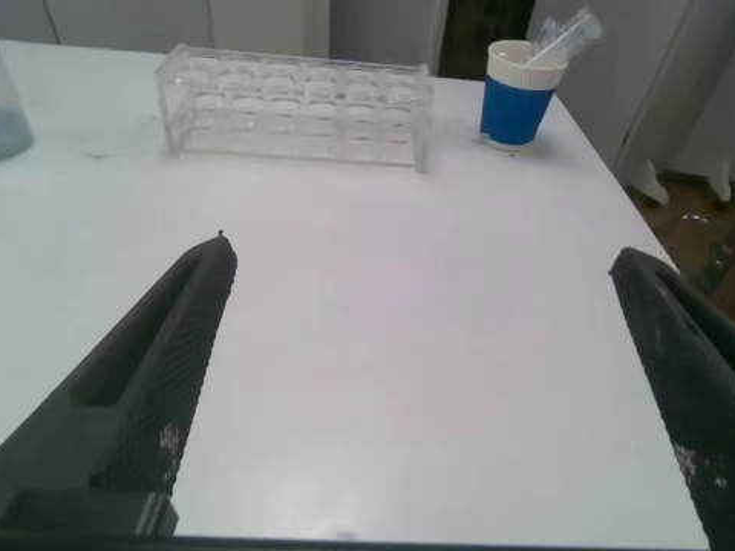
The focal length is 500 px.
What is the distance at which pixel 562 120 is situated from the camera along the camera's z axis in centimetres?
58.1

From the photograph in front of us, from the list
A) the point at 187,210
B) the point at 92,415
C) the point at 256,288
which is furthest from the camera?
the point at 187,210

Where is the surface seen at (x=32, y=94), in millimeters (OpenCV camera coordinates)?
(-349, -189, 526)

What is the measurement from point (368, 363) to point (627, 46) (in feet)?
4.913

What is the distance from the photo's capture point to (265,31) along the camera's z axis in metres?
1.124

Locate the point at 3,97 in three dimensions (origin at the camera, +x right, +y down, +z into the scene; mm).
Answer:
(-302, -148, 420)

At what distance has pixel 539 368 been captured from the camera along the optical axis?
0.307 meters

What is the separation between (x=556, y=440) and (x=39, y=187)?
0.426 meters

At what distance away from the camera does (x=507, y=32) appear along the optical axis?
2.509 metres

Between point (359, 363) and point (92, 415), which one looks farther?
point (359, 363)

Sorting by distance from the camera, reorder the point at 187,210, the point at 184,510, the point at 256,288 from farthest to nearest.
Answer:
the point at 187,210
the point at 256,288
the point at 184,510

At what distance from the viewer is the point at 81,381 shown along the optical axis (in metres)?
0.078

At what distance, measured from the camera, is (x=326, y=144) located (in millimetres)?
480

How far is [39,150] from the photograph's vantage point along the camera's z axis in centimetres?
44.7

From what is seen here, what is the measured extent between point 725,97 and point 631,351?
1.811 metres

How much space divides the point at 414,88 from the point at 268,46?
0.809 m

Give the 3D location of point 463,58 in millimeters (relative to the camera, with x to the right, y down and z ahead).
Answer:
(497, -1120, 2559)

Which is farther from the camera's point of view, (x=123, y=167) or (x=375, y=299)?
(x=123, y=167)

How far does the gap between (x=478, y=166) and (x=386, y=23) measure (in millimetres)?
874

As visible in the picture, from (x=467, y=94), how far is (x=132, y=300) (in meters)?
0.466

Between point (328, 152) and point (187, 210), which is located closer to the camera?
point (187, 210)

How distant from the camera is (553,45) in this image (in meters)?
0.473

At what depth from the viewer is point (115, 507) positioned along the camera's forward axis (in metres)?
0.061
